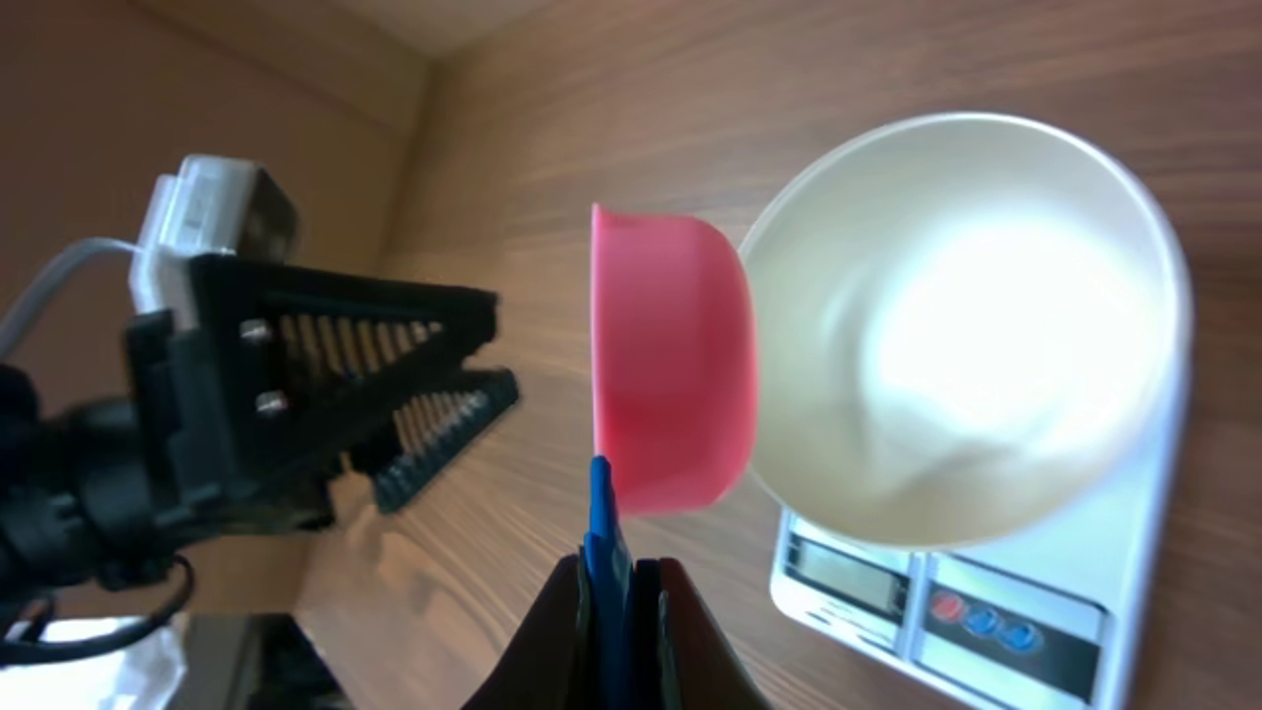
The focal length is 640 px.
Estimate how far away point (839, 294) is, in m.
0.317
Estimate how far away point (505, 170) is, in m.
0.677
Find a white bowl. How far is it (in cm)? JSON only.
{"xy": [961, 255], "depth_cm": 28.5}
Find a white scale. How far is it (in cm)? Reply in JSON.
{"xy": [1006, 620], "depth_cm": 26.7}
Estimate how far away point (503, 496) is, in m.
0.569
